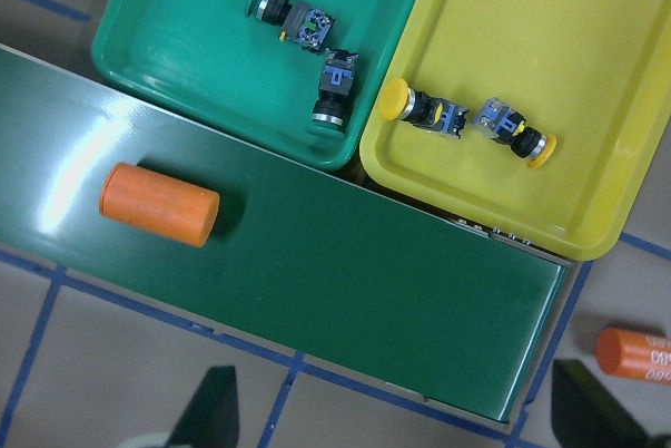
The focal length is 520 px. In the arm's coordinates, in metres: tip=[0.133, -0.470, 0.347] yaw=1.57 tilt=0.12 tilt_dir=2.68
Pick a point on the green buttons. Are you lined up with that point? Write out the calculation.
Green buttons: at (334, 86)
Where the gripper would land: (351, 253)
Offset right in the image ≈ -0.011 m
Offset up in the image ≈ 0.146 m
Image right, in the arm's axes = (cos(yaw), sin(yaw)) = (cos(1.57), sin(1.57)) = (0.001, 1.000)
Image up, in the arm's axes = (-sin(yaw), cos(yaw)) = (-1.000, 0.001)
Move = offset right × image right + offset up × image up = -0.011 × (0.001, 1.000) + 0.146 × (-1.000, 0.001) = (-0.146, -0.011) m
Target = tip + move = (0.133, -0.470) + (-0.146, -0.011) = (-0.013, -0.481) m
Distance to move = √((-0.146)² + (-0.011)²) = 0.146 m
Lined up (within 0.02 m)? 0.146 ≥ 0.02, so no
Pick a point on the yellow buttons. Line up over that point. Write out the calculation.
Yellow buttons: at (424, 108)
Where the gripper would land: (351, 253)
Offset right in the image ≈ 0.068 m
Offset up in the image ≈ 0.124 m
Image right, in the arm's axes = (cos(yaw), sin(yaw)) = (cos(1.57), sin(1.57)) = (0.001, 1.000)
Image up, in the arm's axes = (-sin(yaw), cos(yaw)) = (-1.000, 0.001)
Move = offset right × image right + offset up × image up = 0.068 × (0.001, 1.000) + 0.124 × (-1.000, 0.001) = (-0.124, 0.068) m
Target = tip + move = (0.133, -0.470) + (-0.124, 0.068) = (0.009, -0.402) m
Distance to move = √((-0.124)² + 0.068²) = 0.141 m
Lined up already (within 0.02 m)? 0.141 ≥ 0.02, so no
